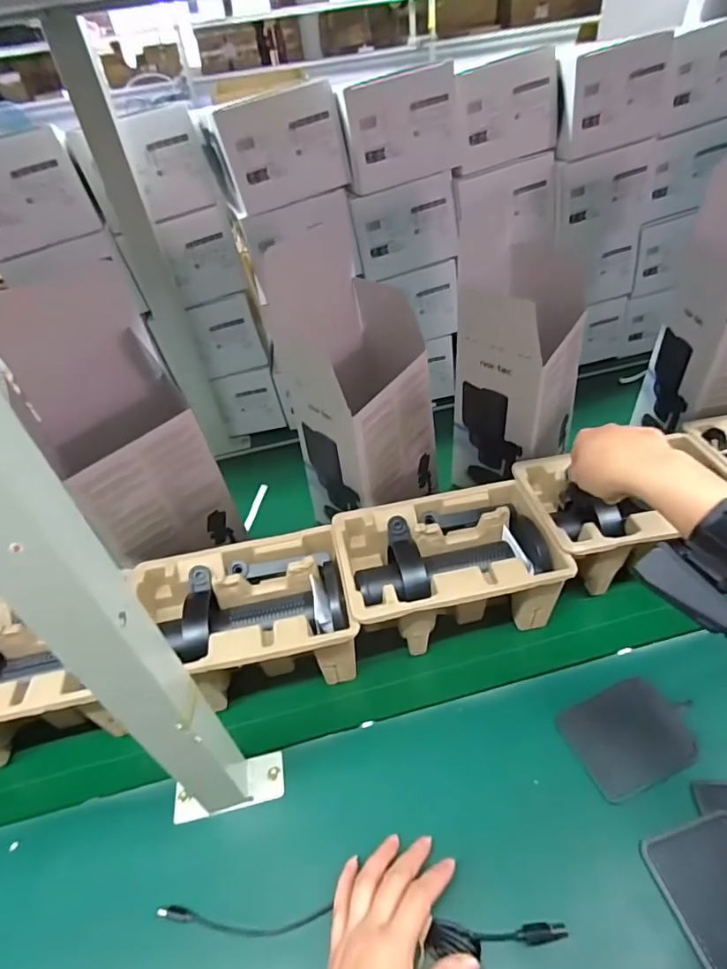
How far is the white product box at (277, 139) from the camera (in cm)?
64.8
